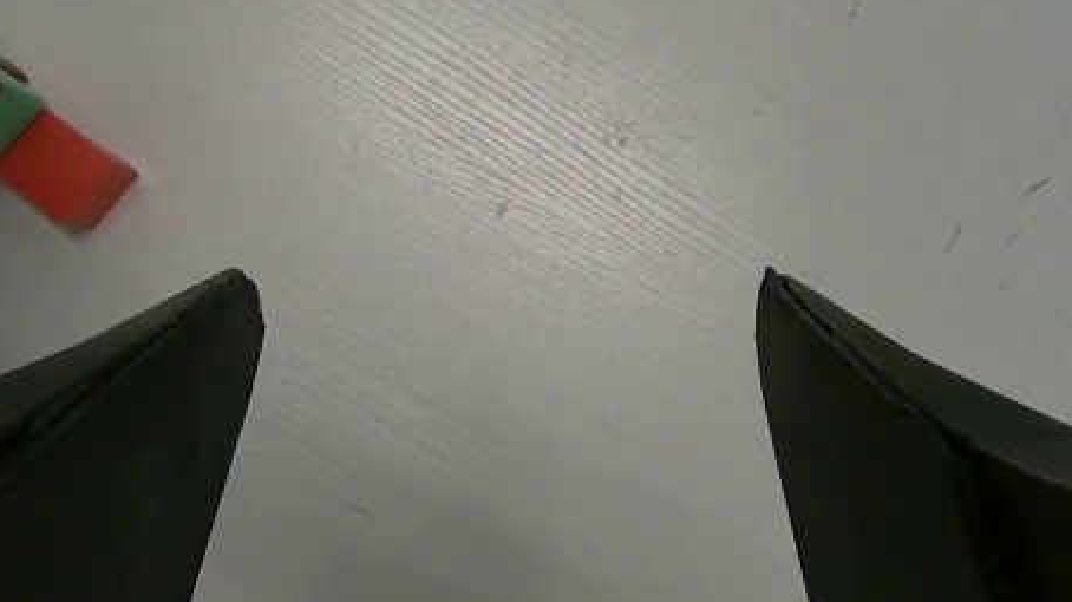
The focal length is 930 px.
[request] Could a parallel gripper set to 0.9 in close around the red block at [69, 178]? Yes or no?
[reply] No
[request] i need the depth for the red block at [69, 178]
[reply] 34.1 cm
